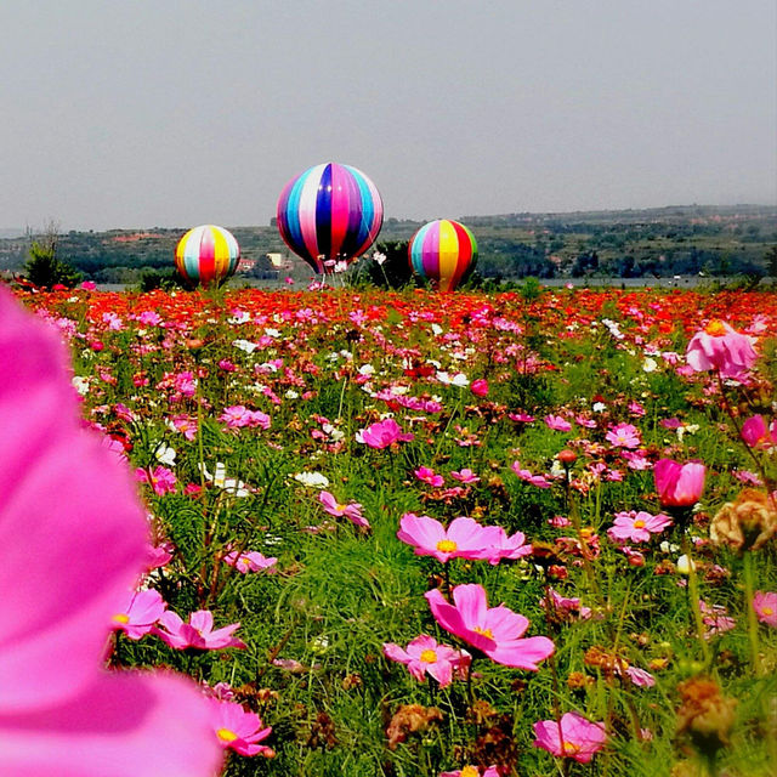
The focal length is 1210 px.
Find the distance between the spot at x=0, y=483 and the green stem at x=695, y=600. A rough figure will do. Approximately 66 centimeters.
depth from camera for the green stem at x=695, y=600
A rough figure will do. Approximately 117 centimeters.
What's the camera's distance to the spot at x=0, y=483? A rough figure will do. Approximately 104 centimeters.
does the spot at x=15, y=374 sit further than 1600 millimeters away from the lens No.
